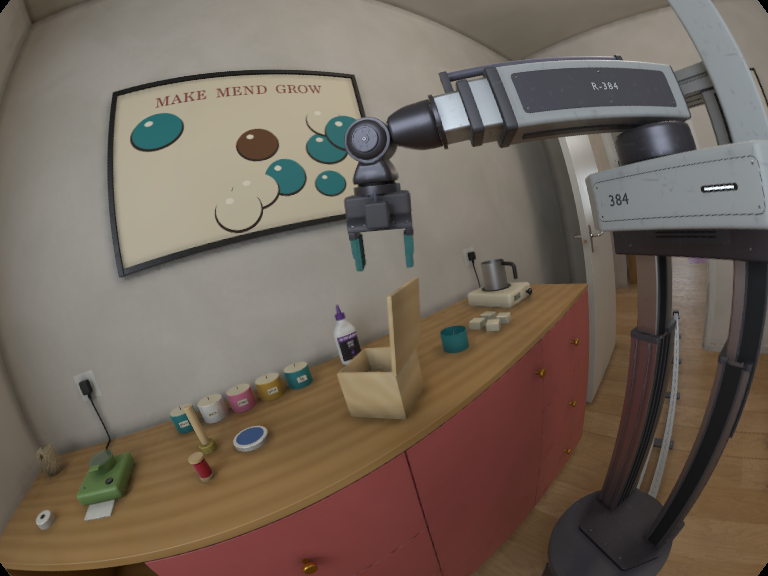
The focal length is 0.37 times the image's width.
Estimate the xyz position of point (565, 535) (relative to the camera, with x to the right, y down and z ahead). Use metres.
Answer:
(0.565, 0.771, 0.513)

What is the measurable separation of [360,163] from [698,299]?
3.79 m

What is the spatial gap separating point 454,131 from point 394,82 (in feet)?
3.35

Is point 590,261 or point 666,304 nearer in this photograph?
point 666,304

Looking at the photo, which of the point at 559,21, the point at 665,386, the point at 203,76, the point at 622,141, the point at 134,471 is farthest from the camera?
the point at 559,21

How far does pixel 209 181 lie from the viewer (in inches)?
26.19

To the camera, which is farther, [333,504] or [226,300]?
[226,300]

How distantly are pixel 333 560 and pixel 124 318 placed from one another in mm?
760

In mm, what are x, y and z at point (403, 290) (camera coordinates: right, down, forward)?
(32, 4, 464)

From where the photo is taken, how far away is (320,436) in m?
0.47

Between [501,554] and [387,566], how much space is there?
27.02 inches

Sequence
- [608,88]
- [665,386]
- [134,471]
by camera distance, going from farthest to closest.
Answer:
[665,386], [134,471], [608,88]

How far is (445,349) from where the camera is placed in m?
0.72

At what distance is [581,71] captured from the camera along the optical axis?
23.1cm

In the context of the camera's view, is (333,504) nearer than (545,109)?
No

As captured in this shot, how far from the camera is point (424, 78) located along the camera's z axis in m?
1.15

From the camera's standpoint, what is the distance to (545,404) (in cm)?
71.3

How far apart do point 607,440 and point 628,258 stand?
313.0cm

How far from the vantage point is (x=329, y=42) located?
2.833ft

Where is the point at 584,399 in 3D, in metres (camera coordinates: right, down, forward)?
(0.896, 0.498, 0.984)

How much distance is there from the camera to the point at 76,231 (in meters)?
0.44

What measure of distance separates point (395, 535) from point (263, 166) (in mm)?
993

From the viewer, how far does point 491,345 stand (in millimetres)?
688
